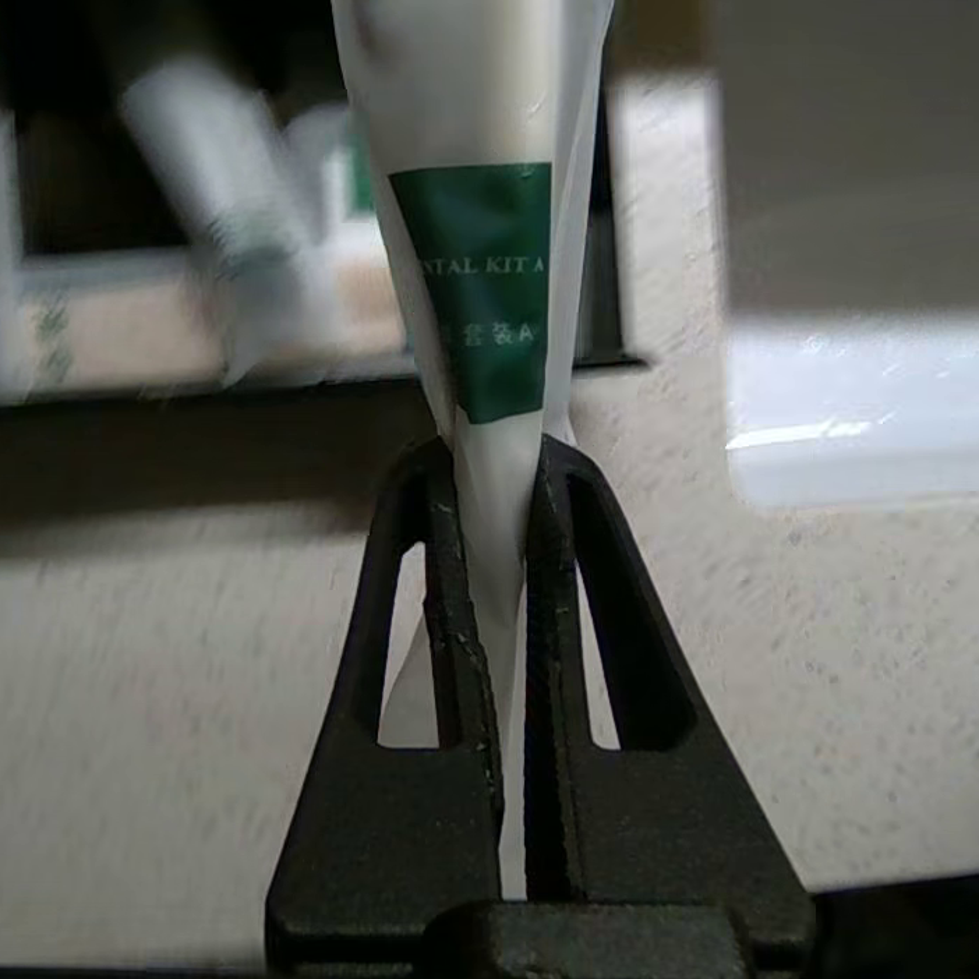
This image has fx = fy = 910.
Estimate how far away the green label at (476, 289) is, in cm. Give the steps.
Physical size ≈ 3.1 cm
Opposite edges: (470, 166), (483, 422)
Size in pixels = √((483 - 470)² + (422 - 166)²) = 256 px
Distance from the camera = focal length · physical size / size in pixels = 910 · 3.1 / 256 = 11.0 cm
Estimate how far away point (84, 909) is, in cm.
28.1
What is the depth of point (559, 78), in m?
0.100
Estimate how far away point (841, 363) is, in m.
0.334
